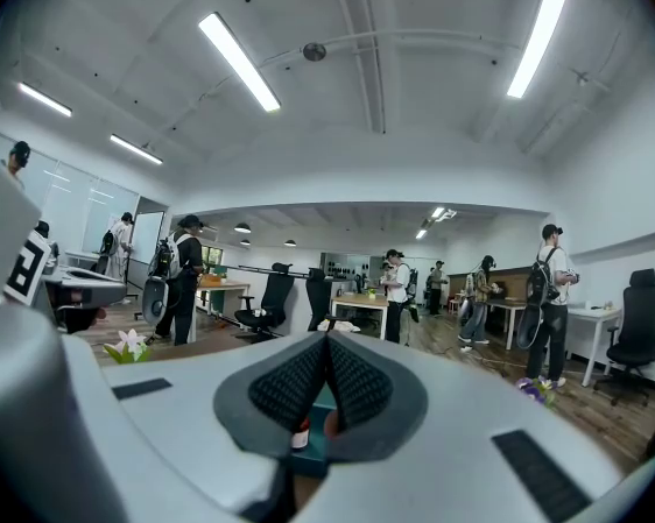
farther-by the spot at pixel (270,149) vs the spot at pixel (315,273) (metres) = 0.85
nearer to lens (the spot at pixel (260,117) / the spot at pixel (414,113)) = spot at pixel (414,113)
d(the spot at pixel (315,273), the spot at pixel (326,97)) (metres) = 2.56
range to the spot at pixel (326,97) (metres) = 1.98
